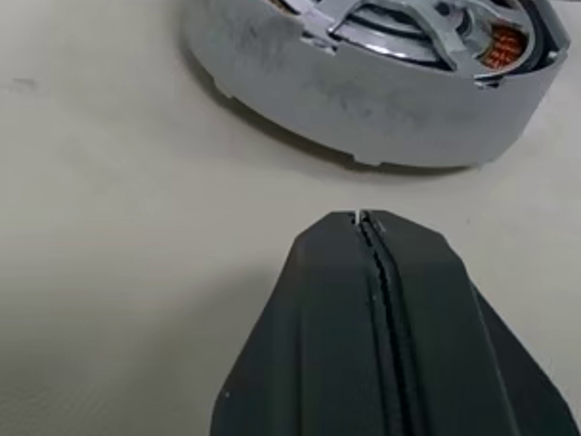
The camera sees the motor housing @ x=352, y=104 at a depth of 156 mm.
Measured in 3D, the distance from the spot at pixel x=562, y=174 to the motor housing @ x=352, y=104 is 65 mm.
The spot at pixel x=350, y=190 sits 160 mm from the camera.
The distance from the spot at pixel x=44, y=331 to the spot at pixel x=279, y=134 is 74 mm.
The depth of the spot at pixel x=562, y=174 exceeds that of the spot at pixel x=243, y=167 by 32 mm.
